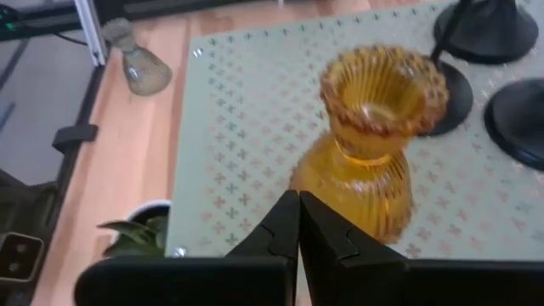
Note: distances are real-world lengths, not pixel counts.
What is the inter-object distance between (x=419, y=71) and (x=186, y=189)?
0.465 ft

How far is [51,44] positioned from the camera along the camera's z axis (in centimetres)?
50.4

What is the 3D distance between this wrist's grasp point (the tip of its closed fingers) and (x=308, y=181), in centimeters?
2.7

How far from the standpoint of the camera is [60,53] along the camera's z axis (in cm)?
48.7

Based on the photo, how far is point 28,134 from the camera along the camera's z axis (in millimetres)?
406

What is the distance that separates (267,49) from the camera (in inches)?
9.05

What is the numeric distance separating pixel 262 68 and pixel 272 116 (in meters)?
0.049

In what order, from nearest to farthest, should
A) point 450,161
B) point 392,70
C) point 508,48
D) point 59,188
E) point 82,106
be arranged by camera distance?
1. point 392,70
2. point 450,161
3. point 508,48
4. point 59,188
5. point 82,106

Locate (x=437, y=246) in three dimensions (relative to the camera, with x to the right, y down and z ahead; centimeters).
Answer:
(8.5, 4.7, 14.2)

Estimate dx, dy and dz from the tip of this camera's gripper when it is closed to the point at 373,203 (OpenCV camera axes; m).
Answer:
(0.036, 0.004, 0.019)

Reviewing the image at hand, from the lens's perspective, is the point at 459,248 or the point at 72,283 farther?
the point at 72,283

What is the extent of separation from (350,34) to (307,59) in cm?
4.5

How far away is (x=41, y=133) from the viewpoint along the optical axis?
0.403 meters

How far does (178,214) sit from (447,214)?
0.153 meters

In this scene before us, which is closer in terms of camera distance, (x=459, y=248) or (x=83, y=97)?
(x=459, y=248)

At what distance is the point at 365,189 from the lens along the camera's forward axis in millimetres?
125

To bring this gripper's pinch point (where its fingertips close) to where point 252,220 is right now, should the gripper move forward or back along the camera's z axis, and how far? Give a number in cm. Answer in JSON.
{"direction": "forward", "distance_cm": 5.1}

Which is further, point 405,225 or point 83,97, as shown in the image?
point 83,97

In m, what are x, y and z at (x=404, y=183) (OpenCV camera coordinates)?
(0.063, 0.014, 0.132)

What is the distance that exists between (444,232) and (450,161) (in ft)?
0.146

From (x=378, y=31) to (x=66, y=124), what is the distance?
1.419 ft

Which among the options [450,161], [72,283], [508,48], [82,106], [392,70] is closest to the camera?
[392,70]

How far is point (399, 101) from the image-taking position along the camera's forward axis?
10.7cm

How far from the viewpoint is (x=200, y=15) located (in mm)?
494

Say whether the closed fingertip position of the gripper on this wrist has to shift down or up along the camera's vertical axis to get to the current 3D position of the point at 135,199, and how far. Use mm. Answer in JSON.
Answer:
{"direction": "down", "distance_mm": 35}

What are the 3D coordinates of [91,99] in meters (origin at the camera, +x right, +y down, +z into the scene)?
(-0.279, -0.084, 0.419)

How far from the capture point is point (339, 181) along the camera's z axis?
0.414 ft
